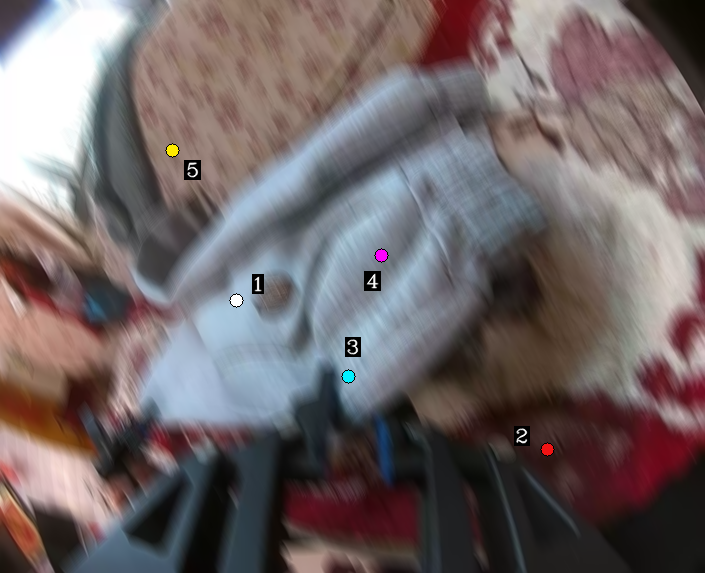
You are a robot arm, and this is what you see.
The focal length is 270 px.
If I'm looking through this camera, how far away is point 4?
10.9 cm

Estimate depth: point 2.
8.5 cm

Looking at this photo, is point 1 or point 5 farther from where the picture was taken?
point 5

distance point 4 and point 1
14.9 cm

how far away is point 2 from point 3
10.0 cm

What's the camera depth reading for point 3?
10.1 cm

